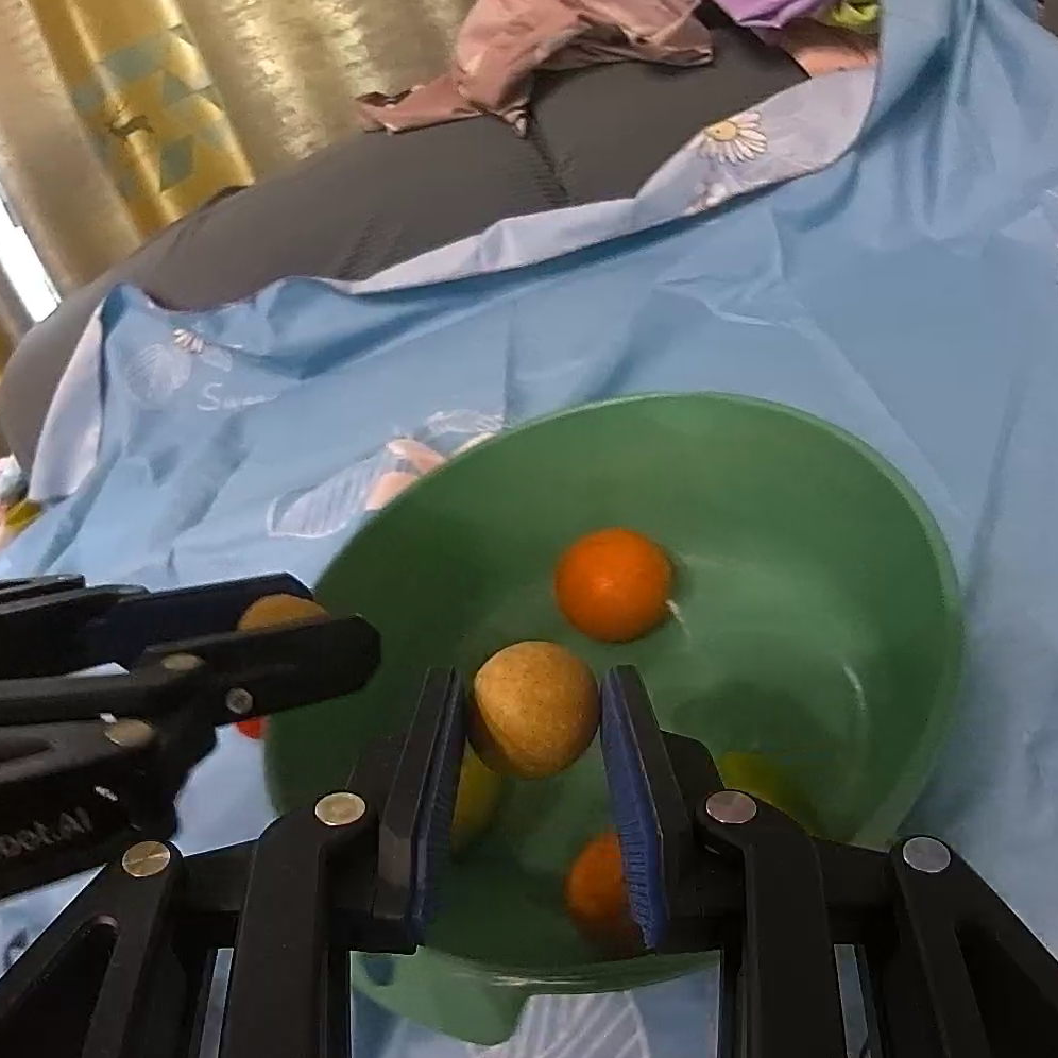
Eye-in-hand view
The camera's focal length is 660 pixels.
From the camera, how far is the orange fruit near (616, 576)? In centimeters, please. 24.1 cm
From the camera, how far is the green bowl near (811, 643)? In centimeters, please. 21.7 cm
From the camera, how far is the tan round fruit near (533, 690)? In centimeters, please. 11.3 cm
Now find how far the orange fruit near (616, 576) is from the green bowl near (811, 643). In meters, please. 0.076 m
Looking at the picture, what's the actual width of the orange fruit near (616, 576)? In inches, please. 1.8 in
